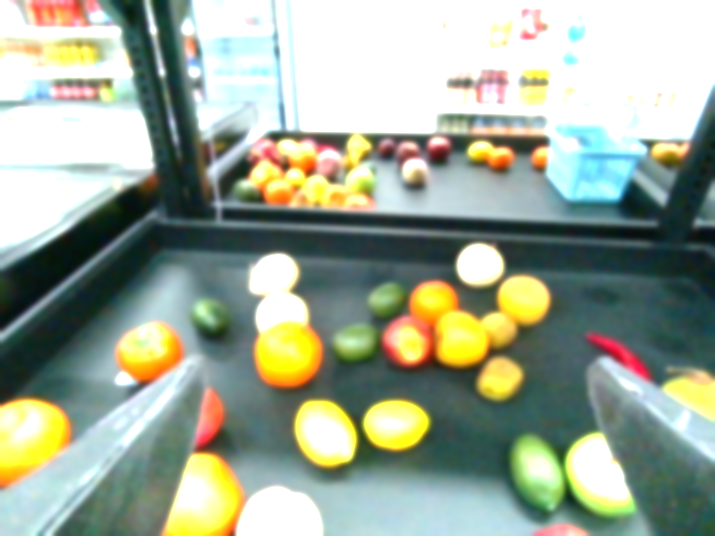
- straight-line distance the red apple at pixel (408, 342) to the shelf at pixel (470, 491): 220mm
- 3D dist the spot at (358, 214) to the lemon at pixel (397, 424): 621mm
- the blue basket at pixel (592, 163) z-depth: 1345mm
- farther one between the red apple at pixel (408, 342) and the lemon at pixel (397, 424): the red apple
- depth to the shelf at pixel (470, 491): 525mm
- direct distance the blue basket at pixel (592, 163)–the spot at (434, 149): 642mm
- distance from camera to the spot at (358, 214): 1080mm
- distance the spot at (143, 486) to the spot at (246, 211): 1073mm
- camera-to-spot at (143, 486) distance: 76mm
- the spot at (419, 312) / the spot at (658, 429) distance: 691mm
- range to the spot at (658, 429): 80mm
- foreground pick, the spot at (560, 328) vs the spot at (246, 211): the spot at (560, 328)
